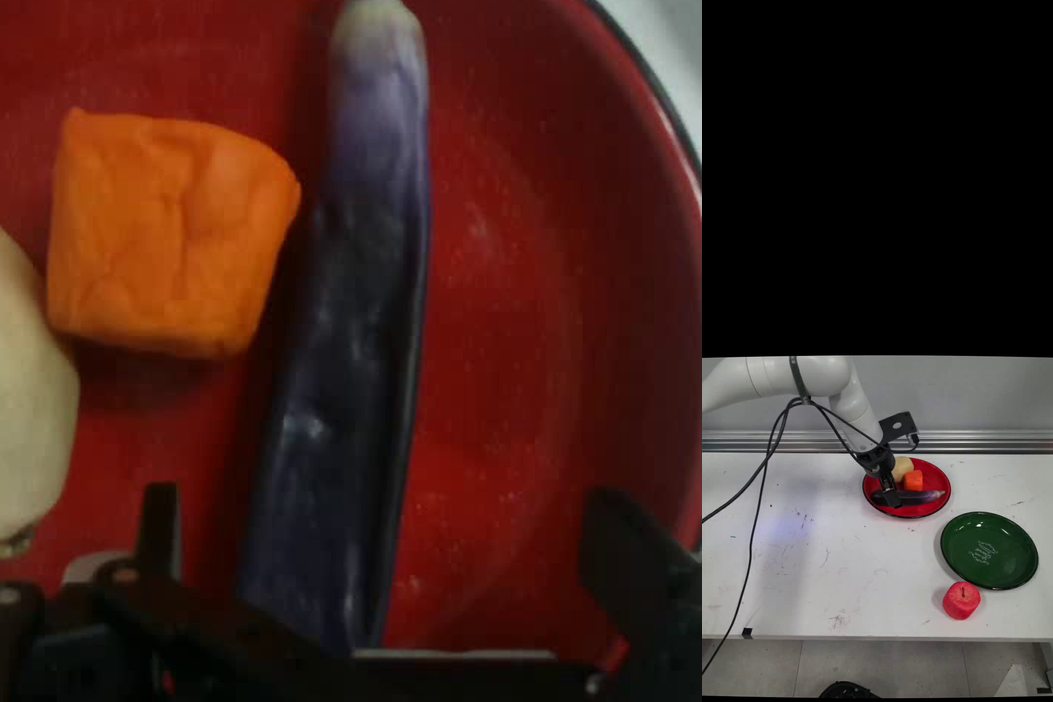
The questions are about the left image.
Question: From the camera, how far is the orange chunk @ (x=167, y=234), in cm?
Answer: It's 19.9 centimetres away.

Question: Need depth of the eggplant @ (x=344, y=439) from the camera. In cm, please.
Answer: Around 20.8 centimetres.

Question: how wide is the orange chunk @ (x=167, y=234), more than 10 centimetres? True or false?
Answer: False.

